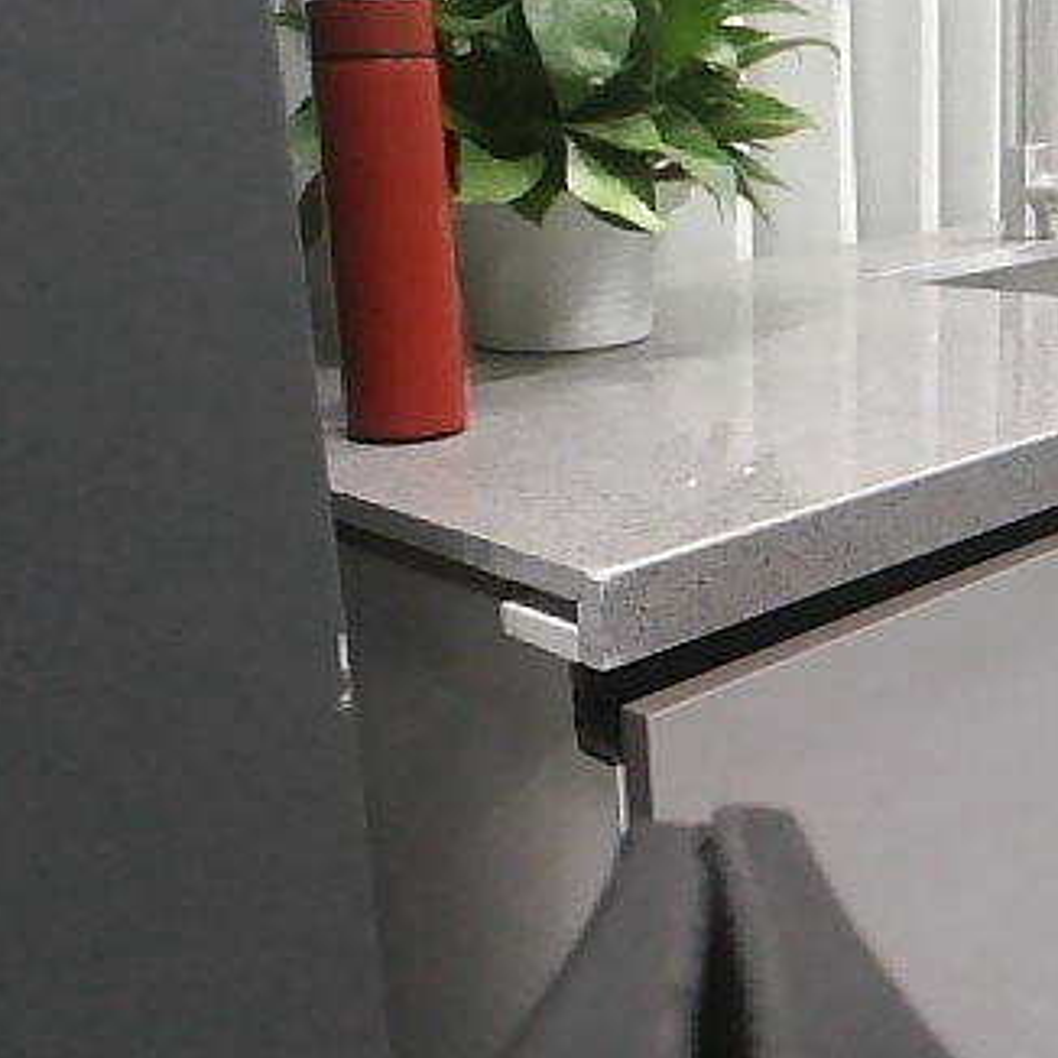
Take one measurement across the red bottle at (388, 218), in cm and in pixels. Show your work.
Real size ~ 6.9 cm
Edges: (328, 224), (451, 212)
Size in the image = sqrt((451 - 328)**2 + (224 - 212)**2) = 124 px
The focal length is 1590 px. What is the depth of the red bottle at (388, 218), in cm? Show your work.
Depth = focal length * real size / size in the image = 1590 * 6.9 / 124 = 88.5 cm
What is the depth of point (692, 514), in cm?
76.3
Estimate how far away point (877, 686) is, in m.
0.814
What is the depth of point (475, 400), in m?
1.032
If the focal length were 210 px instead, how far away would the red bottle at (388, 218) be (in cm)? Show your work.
Depth = focal length * real size / size in the image = 210 * 6.9 / 124 = 11.7 cm
